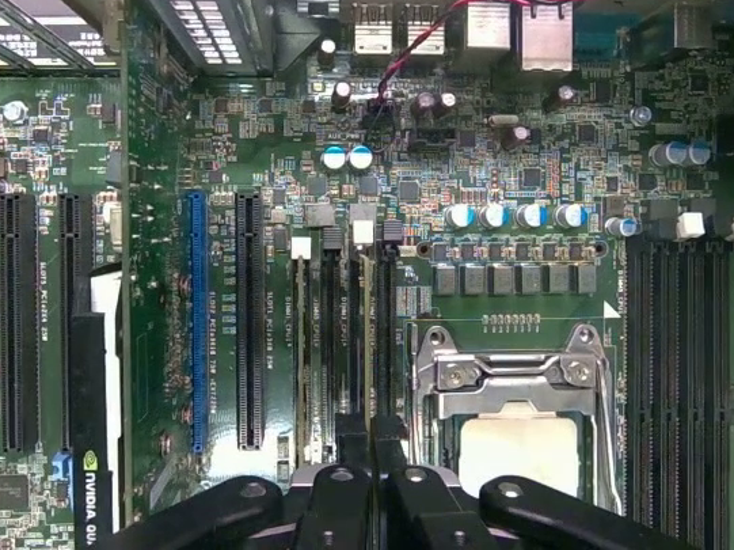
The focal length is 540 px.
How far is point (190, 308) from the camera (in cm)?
18.0
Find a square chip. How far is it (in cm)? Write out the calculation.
Position in the image: (11, 488)
Endpoints: (11, 475), (11, 511)
Span in pixels = 511 - 475 = 36 px
Actual span ≈ 1.3 cm
Depth = focal length * actual span / span in pixels = 540 * 1.3 / 36 = 19.5 cm
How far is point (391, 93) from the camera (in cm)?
19.6
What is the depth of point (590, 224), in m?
0.200
